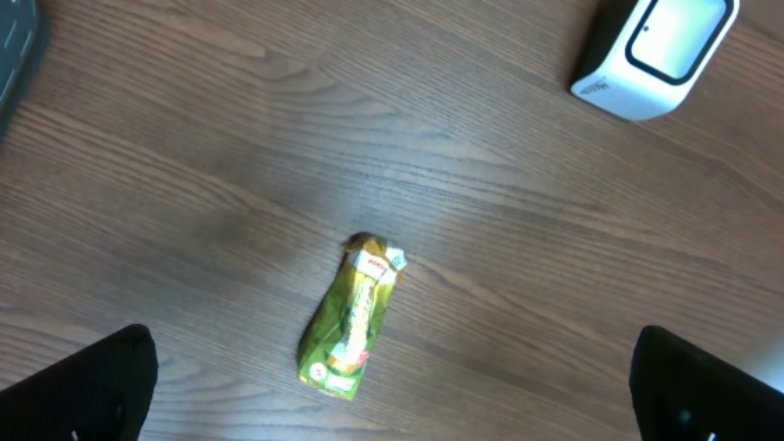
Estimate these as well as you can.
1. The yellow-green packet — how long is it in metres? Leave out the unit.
0.14
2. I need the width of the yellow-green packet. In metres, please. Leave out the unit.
0.06
